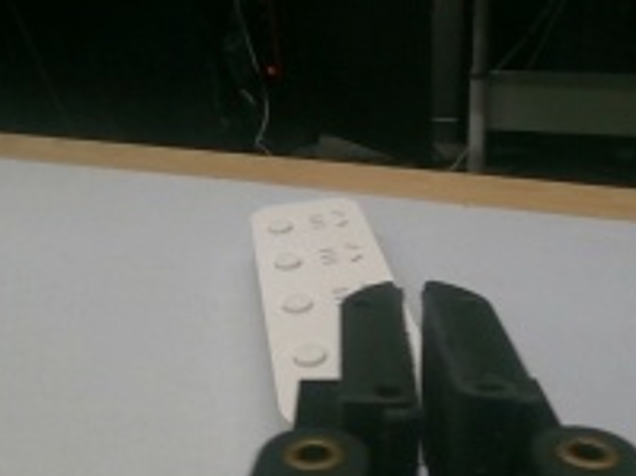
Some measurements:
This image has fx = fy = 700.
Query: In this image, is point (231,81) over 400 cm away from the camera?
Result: nope
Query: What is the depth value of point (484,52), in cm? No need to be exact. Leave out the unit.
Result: 176
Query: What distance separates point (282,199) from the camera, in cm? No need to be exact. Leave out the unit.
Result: 53
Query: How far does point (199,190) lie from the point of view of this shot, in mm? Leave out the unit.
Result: 556
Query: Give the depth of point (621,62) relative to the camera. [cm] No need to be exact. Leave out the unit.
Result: 198
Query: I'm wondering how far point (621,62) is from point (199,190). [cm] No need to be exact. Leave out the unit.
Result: 177
